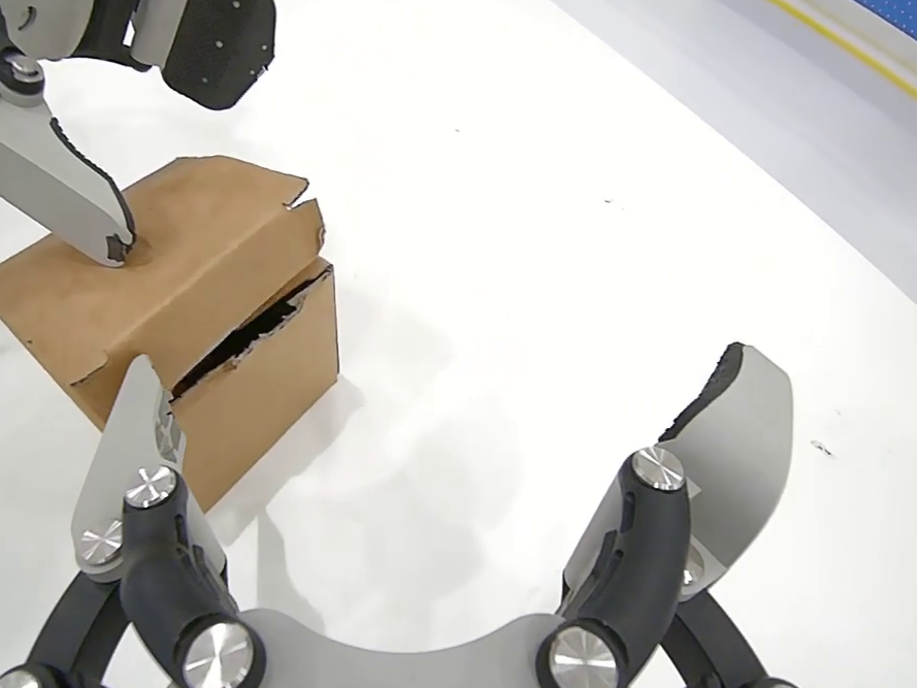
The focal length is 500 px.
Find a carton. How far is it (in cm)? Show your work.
Position in the image: (224, 290)
Opposite edges: (80, 406), (302, 202)
Size in pixels = sqrt((302 - 80)^2 + (406 - 202)^2) = 301 px
Actual size ≈ 7.9 cm
Distance = focal length * actual size / size in pixels = 500 * 7.9 / 301 = 13.1 cm
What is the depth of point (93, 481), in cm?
9.1
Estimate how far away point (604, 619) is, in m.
0.06
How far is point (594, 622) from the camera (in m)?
0.06
